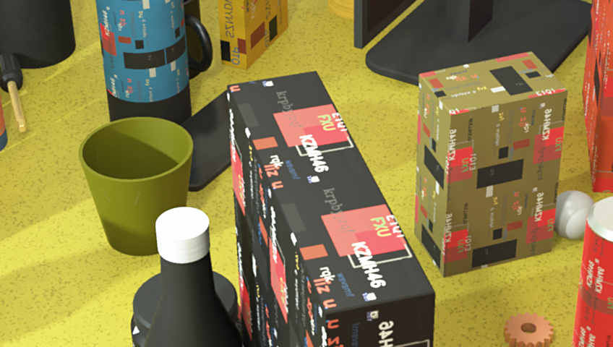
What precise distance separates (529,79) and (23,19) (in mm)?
534

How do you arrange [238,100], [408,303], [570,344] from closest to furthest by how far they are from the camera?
[408,303]
[238,100]
[570,344]

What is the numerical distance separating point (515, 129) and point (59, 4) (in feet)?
1.705

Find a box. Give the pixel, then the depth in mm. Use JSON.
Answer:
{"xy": [488, 162], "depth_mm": 1081}

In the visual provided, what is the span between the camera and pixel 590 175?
4.077 ft

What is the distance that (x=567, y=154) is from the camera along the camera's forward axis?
1269 mm

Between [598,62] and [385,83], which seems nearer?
[598,62]

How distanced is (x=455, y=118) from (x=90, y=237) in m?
0.332

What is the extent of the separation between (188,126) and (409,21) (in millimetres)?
279

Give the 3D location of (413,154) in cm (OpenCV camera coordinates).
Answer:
(9.5, -1.7, 127.4)

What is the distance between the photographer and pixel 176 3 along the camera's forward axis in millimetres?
1245

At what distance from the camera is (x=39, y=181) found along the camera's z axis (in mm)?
1252

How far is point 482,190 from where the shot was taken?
3.593 ft

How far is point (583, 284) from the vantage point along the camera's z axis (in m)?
1.003

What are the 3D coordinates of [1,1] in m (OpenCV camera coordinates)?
(-0.290, -0.163, 1.367)

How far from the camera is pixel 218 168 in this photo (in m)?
1.249

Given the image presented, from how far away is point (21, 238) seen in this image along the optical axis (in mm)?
1186

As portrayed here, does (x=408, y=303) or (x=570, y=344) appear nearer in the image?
(x=408, y=303)

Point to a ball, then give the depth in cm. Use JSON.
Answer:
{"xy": [572, 214], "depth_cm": 114.5}
